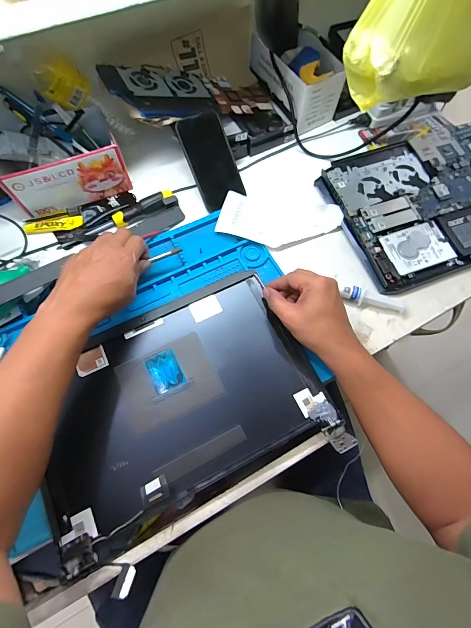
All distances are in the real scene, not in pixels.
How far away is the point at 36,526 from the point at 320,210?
597 mm

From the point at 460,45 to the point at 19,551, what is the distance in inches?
28.64

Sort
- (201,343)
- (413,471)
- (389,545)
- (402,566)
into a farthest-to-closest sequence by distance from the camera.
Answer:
(201,343), (413,471), (389,545), (402,566)

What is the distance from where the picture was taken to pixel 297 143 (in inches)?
23.11

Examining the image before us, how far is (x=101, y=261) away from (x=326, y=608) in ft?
1.29

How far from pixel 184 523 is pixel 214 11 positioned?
0.76 m

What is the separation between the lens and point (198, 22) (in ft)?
1.66

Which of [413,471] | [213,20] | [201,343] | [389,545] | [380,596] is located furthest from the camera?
[213,20]

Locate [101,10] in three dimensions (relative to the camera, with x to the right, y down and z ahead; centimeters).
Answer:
(-14.0, -31.6, 31.8)

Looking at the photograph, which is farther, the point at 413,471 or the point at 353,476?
the point at 353,476

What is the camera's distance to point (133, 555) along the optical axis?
1.254ft

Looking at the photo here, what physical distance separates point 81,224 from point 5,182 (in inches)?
4.42

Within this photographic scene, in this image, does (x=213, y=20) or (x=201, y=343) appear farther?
(x=213, y=20)

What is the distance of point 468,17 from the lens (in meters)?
0.30

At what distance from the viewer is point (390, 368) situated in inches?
47.00

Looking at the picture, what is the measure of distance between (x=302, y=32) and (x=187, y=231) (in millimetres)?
460

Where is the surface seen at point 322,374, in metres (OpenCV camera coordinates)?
(0.119, 0.081, 0.434)

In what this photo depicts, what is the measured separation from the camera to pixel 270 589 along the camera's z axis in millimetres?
271

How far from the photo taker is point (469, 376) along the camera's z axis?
3.935ft

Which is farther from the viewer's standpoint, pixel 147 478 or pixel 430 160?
pixel 430 160

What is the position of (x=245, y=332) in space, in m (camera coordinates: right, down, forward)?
(0.014, 0.026, 0.455)

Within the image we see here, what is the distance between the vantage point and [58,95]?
1.517 feet

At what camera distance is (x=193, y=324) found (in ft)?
1.50
